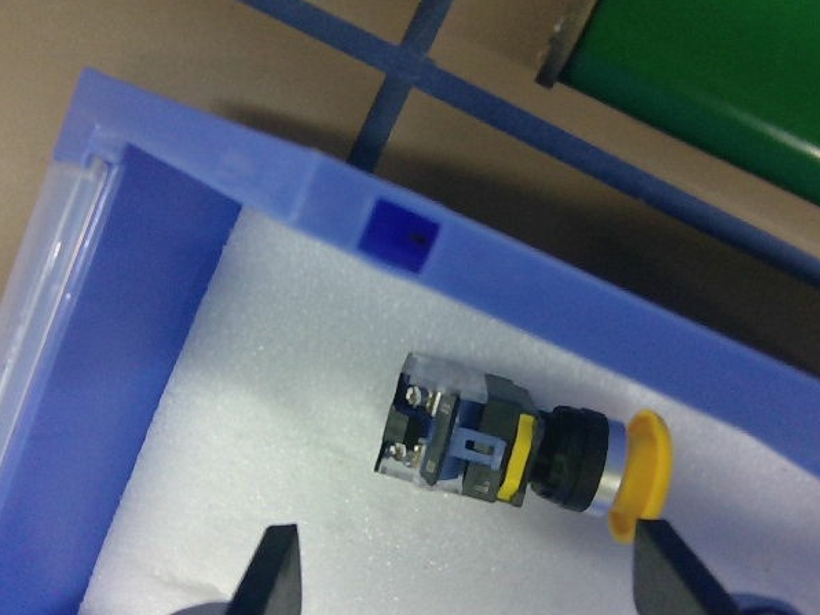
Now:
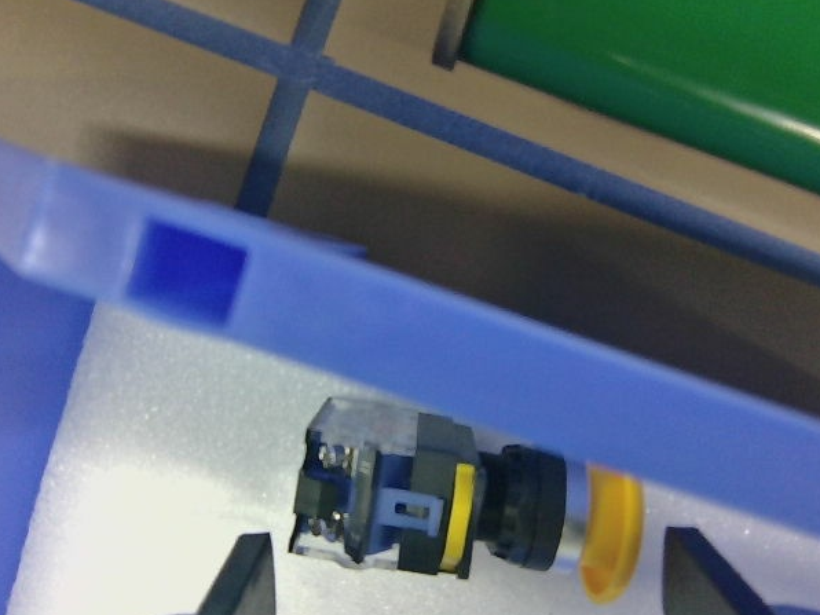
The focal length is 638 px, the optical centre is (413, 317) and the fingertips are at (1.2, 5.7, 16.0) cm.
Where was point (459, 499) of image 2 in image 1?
[520, 442]
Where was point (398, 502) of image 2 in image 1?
[468, 440]
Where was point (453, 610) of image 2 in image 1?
[494, 542]
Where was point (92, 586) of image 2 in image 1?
[193, 491]
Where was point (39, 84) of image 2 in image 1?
[180, 60]
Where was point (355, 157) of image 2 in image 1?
[446, 148]
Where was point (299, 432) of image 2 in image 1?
[382, 379]
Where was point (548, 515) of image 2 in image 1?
[590, 465]
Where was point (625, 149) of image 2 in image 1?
[684, 164]
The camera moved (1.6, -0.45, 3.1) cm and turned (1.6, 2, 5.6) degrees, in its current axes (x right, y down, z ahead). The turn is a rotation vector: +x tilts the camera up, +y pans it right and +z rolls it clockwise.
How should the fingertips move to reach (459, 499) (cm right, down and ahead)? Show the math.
Match in image 1: (520, 442)
Lens distortion: small
Without the rotation = (520, 442) rotated by (-1.6, -2, -5.6) degrees = (510, 450)
Disparity in x = 510 − 459 = 51 px
Pixels from centre = 510 − 413 = 97 px
Depth = (focal length × move right − pixels from centre × move ahead) / disparity = (638 × 1.6 − 97 × 3.1) / 51 = (1020.8 − 300.7) / 51 = 720.1 / 51 = 14.1 cm
Right of the camera = (x − centre x) × depth / focal length = (459 − 413) × 14.1 / 638 = 1.0 cm
Down from the camera = (y − centre y) × depth / focal length = (499 − 317) × 14.1 / 638 = 4.0 cm
Offset = (right, down, depth) − fingertips = (1.0, 4.0, 14.1) − (1.2, 5.7, 16.0) = (-0.2, -1.7, -1.9) cm
Would the fingertips close on that exact spot? no
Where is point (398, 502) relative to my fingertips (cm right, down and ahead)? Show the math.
Match in image 1: (468, 440)
Lens distortion: small
Without the rotation = (468, 440) rotated by (-1.6, -2, -5.6) degrees = (459, 453)
Disparity in x = 459 − 398 = 61 px
Pixels from centre = 459 − 413 = 46 px
Depth = (focal length × move right − pixels from centre × move ahead) / disparity = (638 × 1.6 − 46 × 3.1) / 61 = (1020.8 − 142.6) / 61 = 878.2 / 61 = 14.4 cm
Right of the camera = (x − centre x) × depth / focal length = (398 − 413) × 14.4 / 638 = -0.3 cm
Down from the camera = (y − centre y) × depth / focal length = (502 − 317) × 14.4 / 638 = 4.2 cm
Offset = (right, down, depth) − fingertips = (-0.3, 4.2, 14.4) − (1.2, 5.7, 16.0) = (-1.5, -1.5, -1.6) cm
Would the fingertips close on that exact spot? maybe
